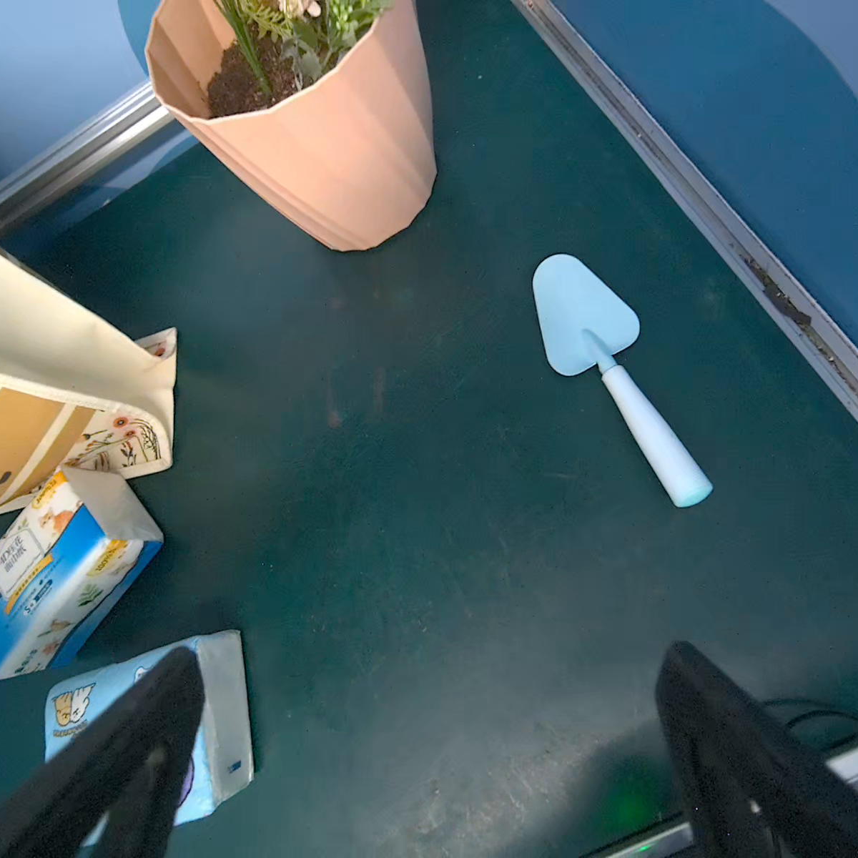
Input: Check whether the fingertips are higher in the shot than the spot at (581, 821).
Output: Yes
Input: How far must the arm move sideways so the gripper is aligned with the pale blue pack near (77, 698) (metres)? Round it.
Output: Left by 0.26 m
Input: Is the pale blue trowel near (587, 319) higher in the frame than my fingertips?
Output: Yes
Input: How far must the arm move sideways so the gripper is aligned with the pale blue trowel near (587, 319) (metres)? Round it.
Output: Right by 0.13 m
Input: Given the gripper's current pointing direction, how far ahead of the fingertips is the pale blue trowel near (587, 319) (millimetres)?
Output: 312 mm
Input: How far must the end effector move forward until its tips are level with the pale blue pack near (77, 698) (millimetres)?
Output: 165 mm
